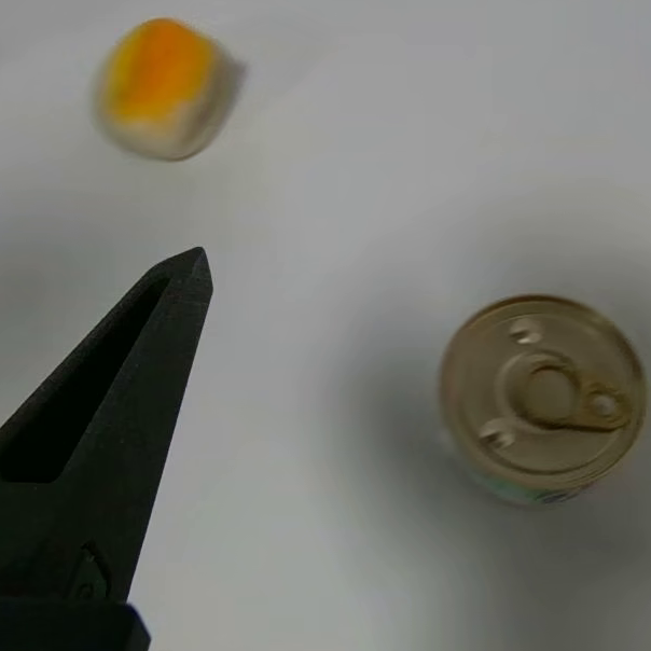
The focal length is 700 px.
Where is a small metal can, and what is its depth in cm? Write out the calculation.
Position in the image: (543, 383)
Edges: (481, 311), (598, 478)
Apparent size = sqrt((598 - 481)^2 + (478 - 311)^2) = 204 px
True size ≈ 6.5 cm
Depth = focal length * true size / apparent size = 700 * 6.5 / 204 = 22.3 cm
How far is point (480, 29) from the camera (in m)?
0.353
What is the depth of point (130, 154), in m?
0.324
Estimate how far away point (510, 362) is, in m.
0.228
